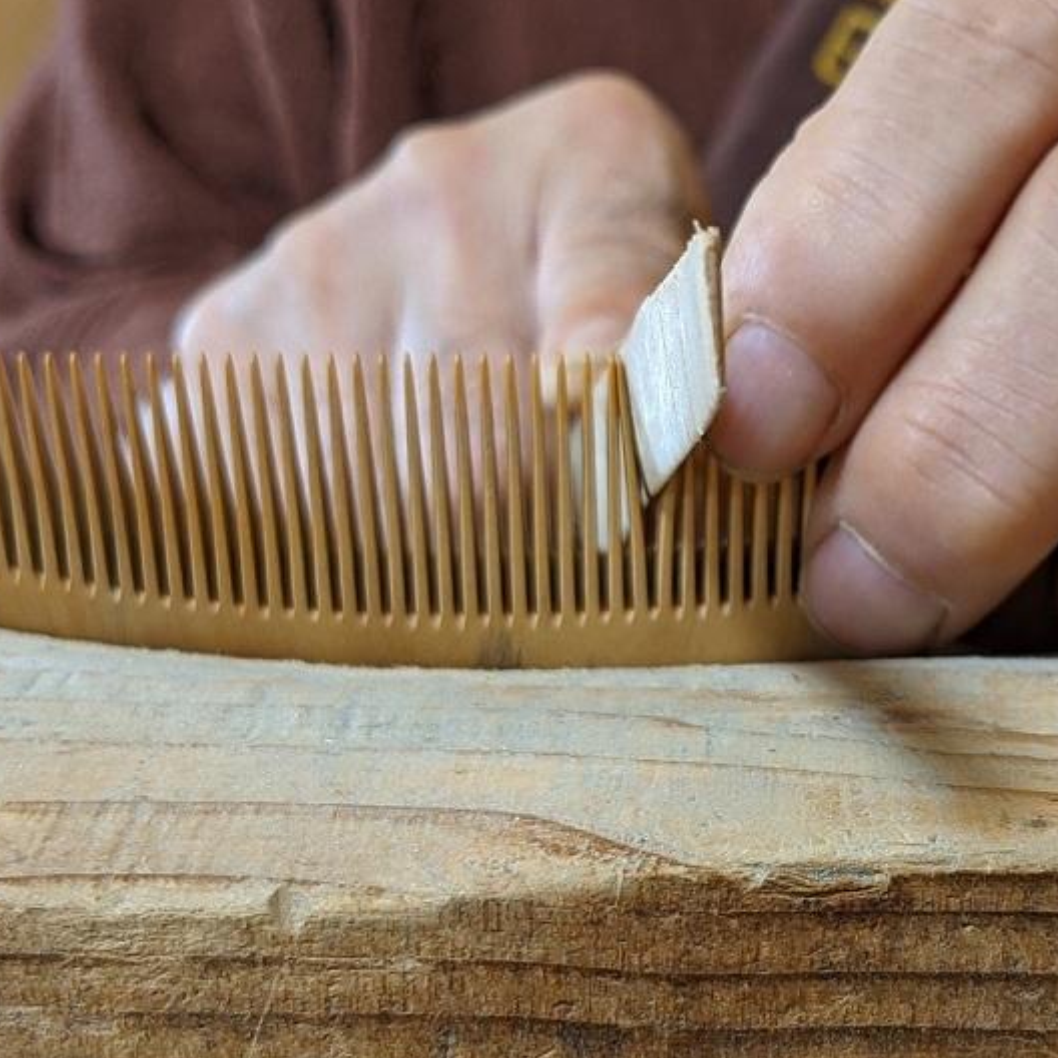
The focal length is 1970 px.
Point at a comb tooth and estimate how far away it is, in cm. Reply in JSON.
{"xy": [389, 497], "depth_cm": 19.2}
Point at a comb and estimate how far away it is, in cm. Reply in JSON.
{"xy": [319, 497], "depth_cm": 19.3}
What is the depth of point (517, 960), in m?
0.151
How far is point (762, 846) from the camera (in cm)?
15.3
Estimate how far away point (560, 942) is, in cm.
15.1
